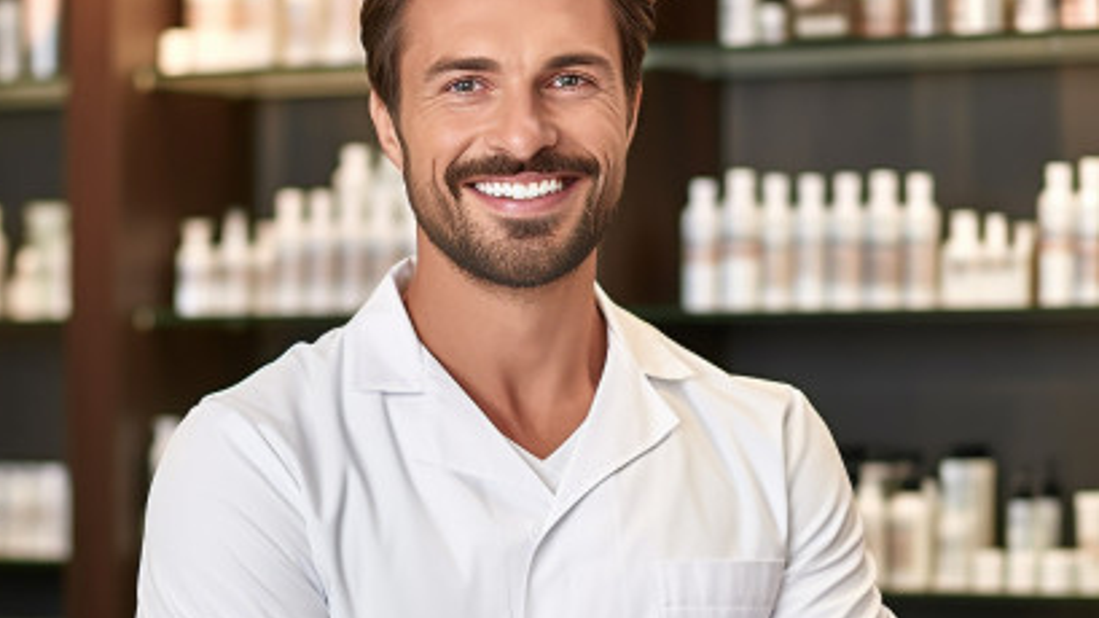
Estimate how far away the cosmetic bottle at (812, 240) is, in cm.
394.3
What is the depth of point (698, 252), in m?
3.973
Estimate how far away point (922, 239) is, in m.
3.898
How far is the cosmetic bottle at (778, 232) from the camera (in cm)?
395.5
